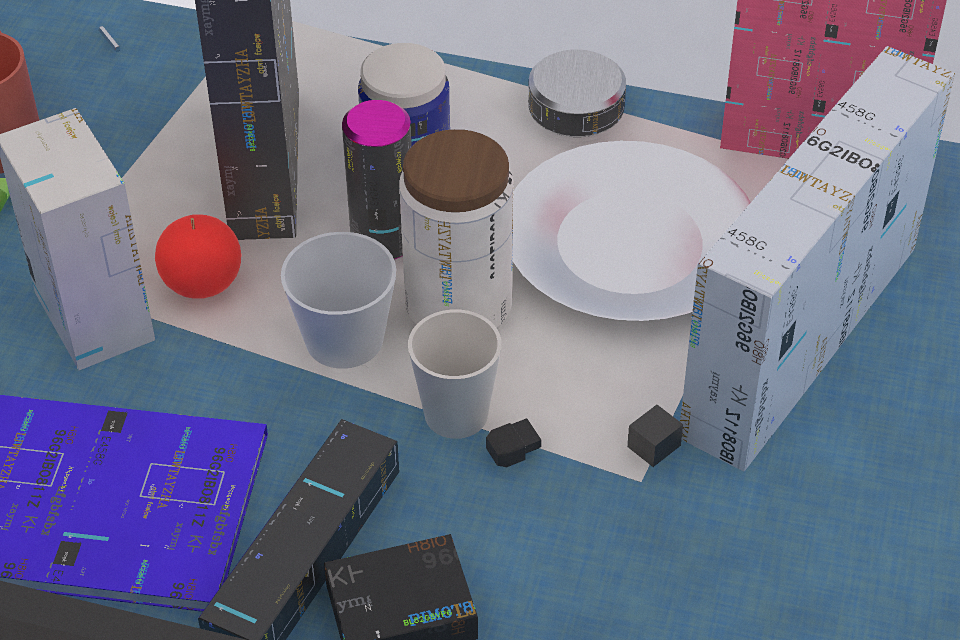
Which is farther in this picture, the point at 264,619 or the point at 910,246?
the point at 910,246

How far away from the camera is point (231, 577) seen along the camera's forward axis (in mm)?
1294

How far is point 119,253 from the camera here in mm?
1411

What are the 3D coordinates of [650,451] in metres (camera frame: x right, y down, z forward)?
(0.125, 0.097, 1.395)

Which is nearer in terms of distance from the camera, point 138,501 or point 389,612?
point 389,612

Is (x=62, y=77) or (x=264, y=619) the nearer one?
(x=264, y=619)

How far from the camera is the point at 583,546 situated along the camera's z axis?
1357mm

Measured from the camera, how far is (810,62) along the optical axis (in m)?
1.551

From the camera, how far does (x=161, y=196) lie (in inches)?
63.16

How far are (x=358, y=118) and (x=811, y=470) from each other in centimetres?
43.6

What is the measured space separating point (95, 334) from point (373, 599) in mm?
328

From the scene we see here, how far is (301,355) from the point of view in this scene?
1482mm

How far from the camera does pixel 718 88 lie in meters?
2.688

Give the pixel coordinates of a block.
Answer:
(655,435)

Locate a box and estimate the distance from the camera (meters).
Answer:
[402, 594], 1.294 meters

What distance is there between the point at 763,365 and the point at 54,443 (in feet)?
1.714

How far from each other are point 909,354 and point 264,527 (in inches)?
20.57

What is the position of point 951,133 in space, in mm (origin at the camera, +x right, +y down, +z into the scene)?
(650, -257, 2621)

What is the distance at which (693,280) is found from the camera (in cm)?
152.4
